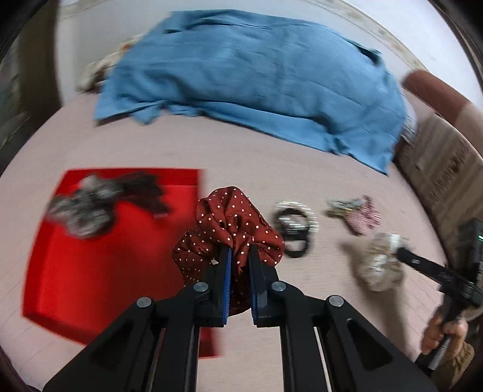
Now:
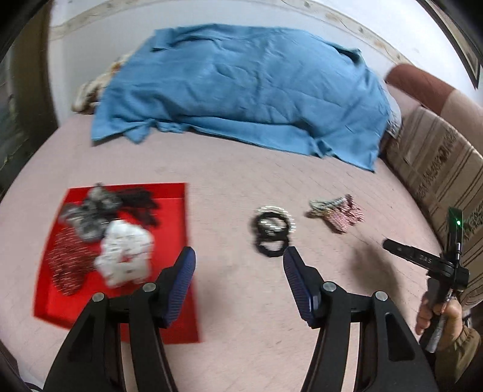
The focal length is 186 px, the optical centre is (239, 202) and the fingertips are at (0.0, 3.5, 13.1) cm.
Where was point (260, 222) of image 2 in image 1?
[278, 218]
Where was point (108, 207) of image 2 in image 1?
[106, 197]
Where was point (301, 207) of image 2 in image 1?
[319, 205]
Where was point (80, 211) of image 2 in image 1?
[71, 204]
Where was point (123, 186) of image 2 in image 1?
[127, 170]
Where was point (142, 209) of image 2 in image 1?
[148, 197]
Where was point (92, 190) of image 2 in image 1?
[85, 179]
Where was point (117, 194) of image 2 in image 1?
[117, 180]
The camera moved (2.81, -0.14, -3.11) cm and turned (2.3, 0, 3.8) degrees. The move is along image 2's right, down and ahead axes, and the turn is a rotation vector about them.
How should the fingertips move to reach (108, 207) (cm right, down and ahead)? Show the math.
Match in image 1: (106, 197)
Lens distortion: too large to triangulate
Depth by eye ≈ 21.3 cm
Right of the camera ≈ -18.3 cm
Down from the camera ≈ 0.8 cm
Offset = (right, down, depth) - fingertips = (-18.3, 0.8, 21.3) - (0.0, 3.5, 13.1) = (-18.3, -2.7, 8.2) cm
Would the fingertips close on that exact spot? no
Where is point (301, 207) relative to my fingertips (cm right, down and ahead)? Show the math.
Match in image 1: (319, 205)
Lens distortion: too large to triangulate
Depth by eye ≈ 34.8 cm
Right of the camera ≈ 12.0 cm
Down from the camera ≈ 1.1 cm
Offset = (right, down, depth) - fingertips = (12.0, 1.1, 34.8) - (0.0, 3.5, 13.1) = (12.0, -2.4, 21.7) cm
Would the fingertips close on that exact spot? no
